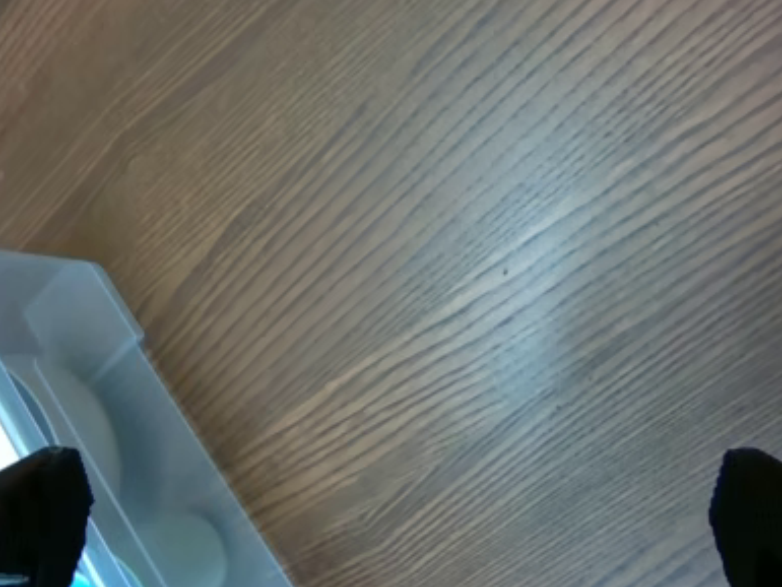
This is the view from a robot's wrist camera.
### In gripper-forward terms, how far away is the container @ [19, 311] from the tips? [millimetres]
about 250 millimetres

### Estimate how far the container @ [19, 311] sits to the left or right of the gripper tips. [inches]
left: 8.4 inches

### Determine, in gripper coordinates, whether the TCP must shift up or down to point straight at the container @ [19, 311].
down

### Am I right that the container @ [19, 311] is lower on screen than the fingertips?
no

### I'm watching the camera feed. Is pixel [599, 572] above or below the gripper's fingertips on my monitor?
below

